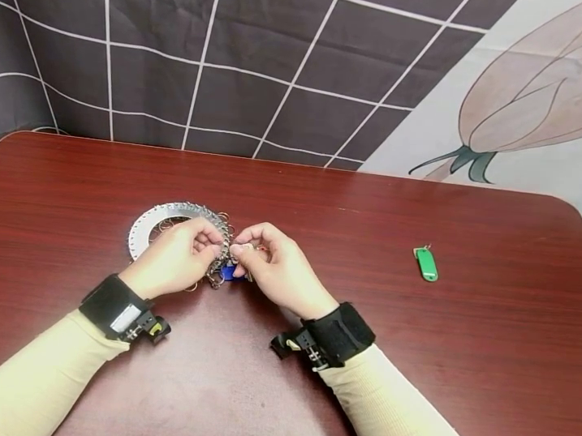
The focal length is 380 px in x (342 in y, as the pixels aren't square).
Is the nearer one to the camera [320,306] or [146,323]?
[146,323]

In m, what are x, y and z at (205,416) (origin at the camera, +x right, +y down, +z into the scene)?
(-0.094, 0.249, 0.415)

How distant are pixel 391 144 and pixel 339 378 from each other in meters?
0.405

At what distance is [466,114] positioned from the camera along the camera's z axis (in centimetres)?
61.2

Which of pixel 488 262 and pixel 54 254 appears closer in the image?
pixel 54 254

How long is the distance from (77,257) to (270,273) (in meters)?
0.265

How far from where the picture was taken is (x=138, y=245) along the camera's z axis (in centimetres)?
49.0

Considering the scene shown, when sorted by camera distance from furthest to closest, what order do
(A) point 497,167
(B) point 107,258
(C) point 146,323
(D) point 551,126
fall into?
1. (A) point 497,167
2. (D) point 551,126
3. (B) point 107,258
4. (C) point 146,323

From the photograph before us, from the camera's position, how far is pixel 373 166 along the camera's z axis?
2.318ft

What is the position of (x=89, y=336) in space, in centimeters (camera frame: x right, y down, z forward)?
(-19.6, 13.2, 34.2)

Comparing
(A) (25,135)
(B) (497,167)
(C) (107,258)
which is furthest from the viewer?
(B) (497,167)

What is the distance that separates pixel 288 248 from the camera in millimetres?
456

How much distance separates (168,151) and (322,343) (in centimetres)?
42.6

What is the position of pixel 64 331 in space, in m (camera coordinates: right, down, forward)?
(-0.216, 0.124, 0.329)

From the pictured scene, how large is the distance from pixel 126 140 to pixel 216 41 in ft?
0.817

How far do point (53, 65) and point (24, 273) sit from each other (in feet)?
1.107

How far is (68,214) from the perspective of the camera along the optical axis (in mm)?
503

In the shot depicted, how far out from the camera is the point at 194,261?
420 mm

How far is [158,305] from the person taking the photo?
0.479 m

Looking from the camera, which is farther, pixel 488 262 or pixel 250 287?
pixel 488 262

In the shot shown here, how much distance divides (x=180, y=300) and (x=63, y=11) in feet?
1.414

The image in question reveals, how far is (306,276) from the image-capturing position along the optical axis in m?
0.448

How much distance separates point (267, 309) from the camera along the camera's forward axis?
51.8cm
